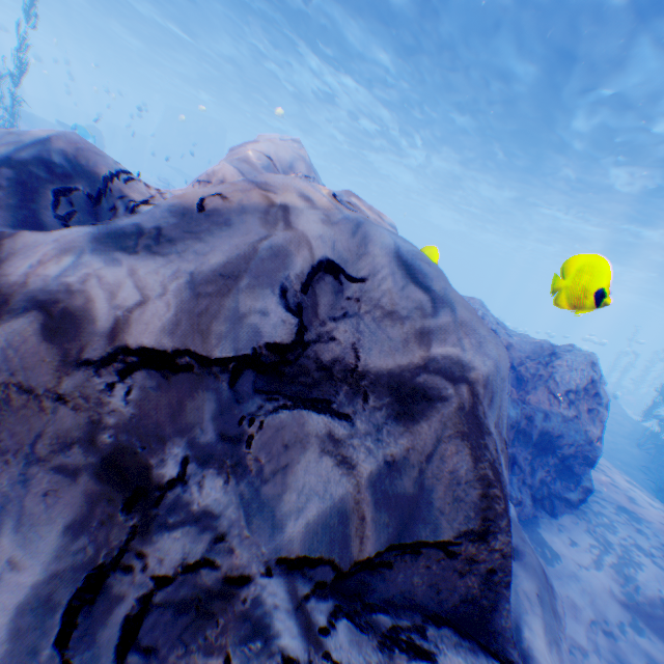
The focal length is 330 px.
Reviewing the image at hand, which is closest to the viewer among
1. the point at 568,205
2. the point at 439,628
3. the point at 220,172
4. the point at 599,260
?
the point at 439,628

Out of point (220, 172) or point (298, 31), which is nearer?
point (220, 172)

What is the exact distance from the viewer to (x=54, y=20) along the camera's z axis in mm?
34469

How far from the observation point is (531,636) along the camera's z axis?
10.0ft

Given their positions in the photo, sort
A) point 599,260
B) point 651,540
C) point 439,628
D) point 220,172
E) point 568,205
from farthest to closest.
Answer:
point 568,205 > point 651,540 > point 220,172 > point 599,260 > point 439,628

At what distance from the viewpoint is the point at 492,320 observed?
344 inches

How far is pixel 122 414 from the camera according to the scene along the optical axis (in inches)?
56.1

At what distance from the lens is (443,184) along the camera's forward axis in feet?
113

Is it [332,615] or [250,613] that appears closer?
[250,613]

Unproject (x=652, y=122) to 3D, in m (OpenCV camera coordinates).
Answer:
(13.01, -8.50, 13.49)

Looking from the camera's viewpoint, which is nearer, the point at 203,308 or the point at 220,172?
the point at 203,308

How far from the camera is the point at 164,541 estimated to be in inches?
52.4

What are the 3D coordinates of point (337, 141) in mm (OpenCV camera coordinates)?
(605, -20196, 35219)

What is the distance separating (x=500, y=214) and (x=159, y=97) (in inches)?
2126

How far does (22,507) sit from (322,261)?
1.70m

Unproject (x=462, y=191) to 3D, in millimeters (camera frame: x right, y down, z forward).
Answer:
(13420, -14490, 34219)

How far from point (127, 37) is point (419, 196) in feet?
115

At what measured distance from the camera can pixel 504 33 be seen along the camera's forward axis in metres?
12.1

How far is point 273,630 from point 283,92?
33.9 metres

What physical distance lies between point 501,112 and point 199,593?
22.2m

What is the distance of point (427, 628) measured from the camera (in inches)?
64.7

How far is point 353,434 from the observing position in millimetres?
1676

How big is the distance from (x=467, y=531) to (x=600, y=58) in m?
16.8
